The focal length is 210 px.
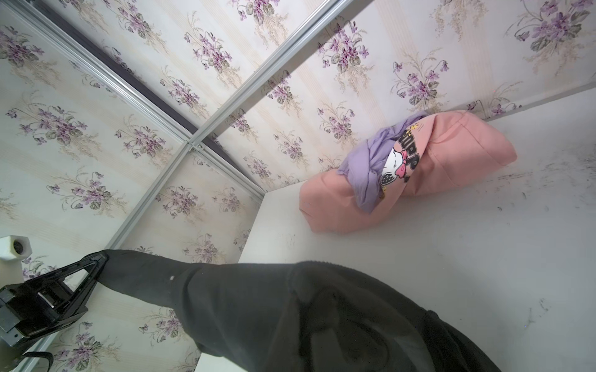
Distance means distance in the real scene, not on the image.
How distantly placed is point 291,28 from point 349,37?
0.460 ft

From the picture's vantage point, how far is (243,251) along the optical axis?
2.806 feet

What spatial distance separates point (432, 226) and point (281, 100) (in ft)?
1.728

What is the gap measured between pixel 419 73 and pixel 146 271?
64.0 cm

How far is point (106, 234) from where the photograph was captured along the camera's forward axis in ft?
2.049

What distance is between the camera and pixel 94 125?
65.5 cm

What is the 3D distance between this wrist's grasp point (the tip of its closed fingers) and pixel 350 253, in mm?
456

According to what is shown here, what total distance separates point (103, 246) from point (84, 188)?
6.73 inches

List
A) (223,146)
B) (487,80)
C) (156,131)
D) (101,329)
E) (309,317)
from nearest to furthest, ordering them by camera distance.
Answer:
(309,317) < (487,80) < (101,329) < (156,131) < (223,146)

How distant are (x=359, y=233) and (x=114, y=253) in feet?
1.608

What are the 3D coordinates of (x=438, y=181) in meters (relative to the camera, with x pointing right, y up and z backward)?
(0.272, 0.005, -0.415)

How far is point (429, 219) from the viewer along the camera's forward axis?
44.1 cm

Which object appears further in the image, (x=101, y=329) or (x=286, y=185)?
(x=286, y=185)

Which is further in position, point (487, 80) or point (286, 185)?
point (286, 185)

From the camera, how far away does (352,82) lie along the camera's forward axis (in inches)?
21.89

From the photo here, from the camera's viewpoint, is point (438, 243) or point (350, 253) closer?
point (438, 243)

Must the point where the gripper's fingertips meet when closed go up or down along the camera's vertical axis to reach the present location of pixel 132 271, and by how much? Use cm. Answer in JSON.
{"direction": "down", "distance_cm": 6.6}

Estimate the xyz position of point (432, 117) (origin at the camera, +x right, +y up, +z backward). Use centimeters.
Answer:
(25.4, 12.3, -40.6)

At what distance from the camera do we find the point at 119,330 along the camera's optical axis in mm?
601

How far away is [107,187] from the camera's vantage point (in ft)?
2.134

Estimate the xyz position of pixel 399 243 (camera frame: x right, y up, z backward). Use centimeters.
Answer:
(21.3, -12.0, -45.3)

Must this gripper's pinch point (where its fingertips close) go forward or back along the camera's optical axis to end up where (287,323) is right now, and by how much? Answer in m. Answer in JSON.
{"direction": "back", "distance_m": 0.022}

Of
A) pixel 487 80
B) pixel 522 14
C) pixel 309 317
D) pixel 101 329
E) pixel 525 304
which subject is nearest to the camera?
pixel 309 317

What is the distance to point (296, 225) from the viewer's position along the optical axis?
28.41 inches

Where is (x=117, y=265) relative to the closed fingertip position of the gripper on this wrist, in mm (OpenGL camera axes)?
(-275, -64, -218)

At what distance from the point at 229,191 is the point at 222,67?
0.486 metres

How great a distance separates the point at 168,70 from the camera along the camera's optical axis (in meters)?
0.701
